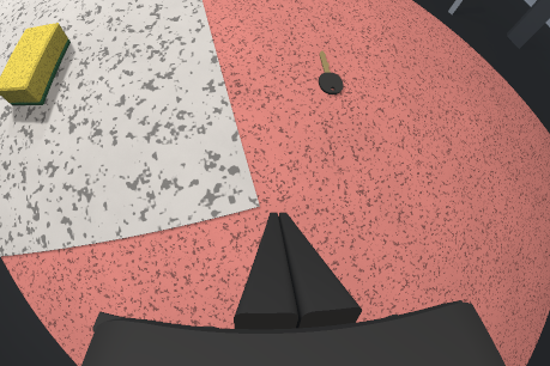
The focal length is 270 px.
Is the sponge located at [32, 65] leftward or rightward of the gripper?
(1) left (2) right
(1)
how far sideways is the key located at [328, 78] from the tool tip
(1) right by 0.061 metres (2) left by 0.061 metres
(1)
Identify the one nearer the gripper fingertips: pixel [175, 92] or pixel [411, 117].
(1) pixel [175, 92] (2) pixel [411, 117]
(1)
Tell me the distance from the viewpoint to the key located at [328, 78].
(1) 0.248 metres (2) 0.563 metres (3) 0.849 metres (4) 0.374 metres
(1)
